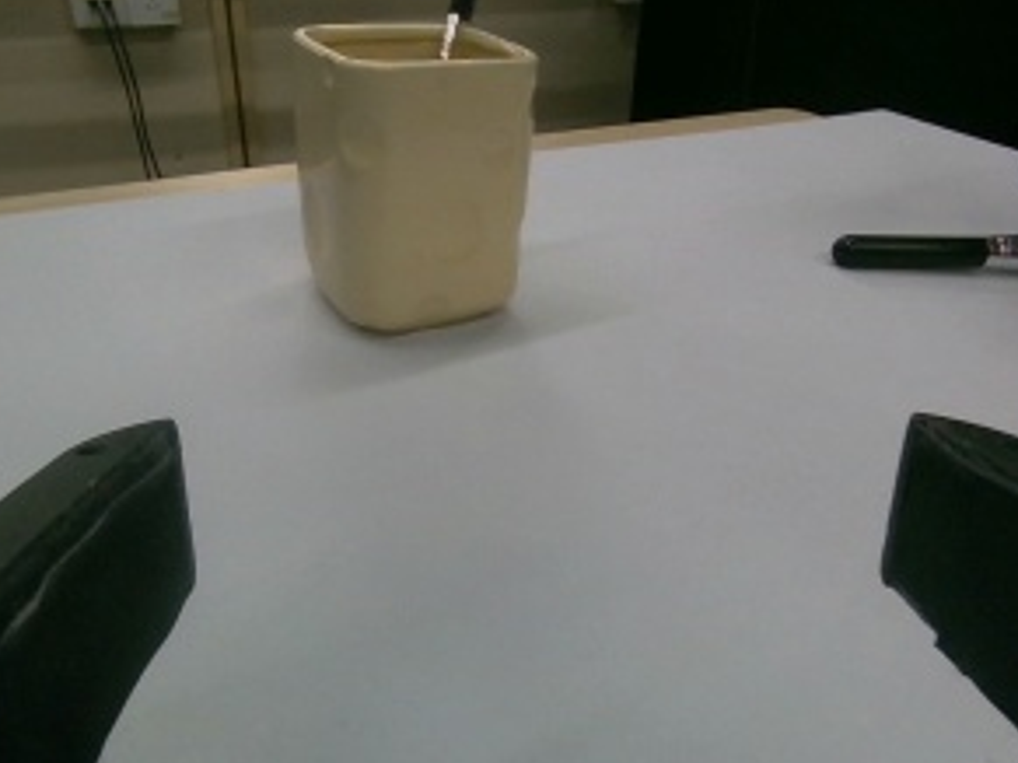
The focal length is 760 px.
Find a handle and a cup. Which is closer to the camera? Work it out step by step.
Handle: at (862, 250), depth ≈ 39.8 cm
Cup: at (414, 120), depth ≈ 27.0 cm
Comparison: 27.0 < 39.8
Closer to the camera: cup
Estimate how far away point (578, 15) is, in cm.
173.1
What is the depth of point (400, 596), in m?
0.21
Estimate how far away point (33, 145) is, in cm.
129.4
